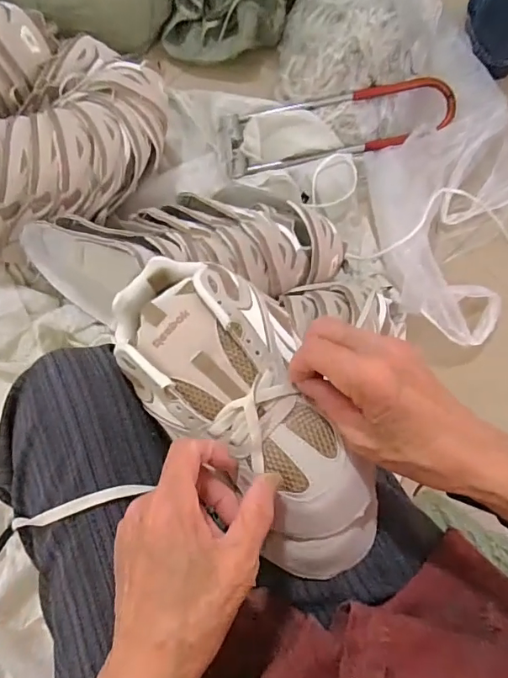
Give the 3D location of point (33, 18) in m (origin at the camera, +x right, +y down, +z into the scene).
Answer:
(-0.339, -0.491, 0.741)

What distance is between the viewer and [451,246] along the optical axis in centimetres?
80.0

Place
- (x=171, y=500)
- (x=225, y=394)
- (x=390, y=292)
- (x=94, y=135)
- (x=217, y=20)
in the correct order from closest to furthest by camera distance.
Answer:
(x=171, y=500)
(x=225, y=394)
(x=94, y=135)
(x=390, y=292)
(x=217, y=20)

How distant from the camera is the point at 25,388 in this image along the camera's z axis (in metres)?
0.38

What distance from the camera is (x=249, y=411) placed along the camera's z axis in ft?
1.06

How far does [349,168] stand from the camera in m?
0.79

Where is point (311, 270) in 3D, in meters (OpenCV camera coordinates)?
(0.085, -0.101, 0.708)

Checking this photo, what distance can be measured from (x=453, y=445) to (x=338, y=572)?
13.1 centimetres

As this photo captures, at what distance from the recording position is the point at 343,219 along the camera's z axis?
80.6 centimetres

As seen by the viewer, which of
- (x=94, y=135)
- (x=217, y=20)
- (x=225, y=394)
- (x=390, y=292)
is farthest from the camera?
(x=217, y=20)

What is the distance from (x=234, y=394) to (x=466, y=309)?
58.1 centimetres

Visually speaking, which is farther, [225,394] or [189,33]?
[189,33]

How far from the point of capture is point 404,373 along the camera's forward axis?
0.924 feet

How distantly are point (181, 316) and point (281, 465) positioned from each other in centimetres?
12.6

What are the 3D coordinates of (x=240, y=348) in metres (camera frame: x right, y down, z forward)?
(-0.010, 0.007, 0.348)

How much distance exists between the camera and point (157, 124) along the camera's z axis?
738mm

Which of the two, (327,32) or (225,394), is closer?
(225,394)

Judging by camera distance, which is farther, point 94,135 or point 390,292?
point 390,292

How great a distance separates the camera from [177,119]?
85.9 centimetres

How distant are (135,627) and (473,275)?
2.375 feet

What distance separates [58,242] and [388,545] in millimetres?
617

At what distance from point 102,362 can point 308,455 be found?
7.05 inches

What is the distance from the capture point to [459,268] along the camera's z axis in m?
0.79
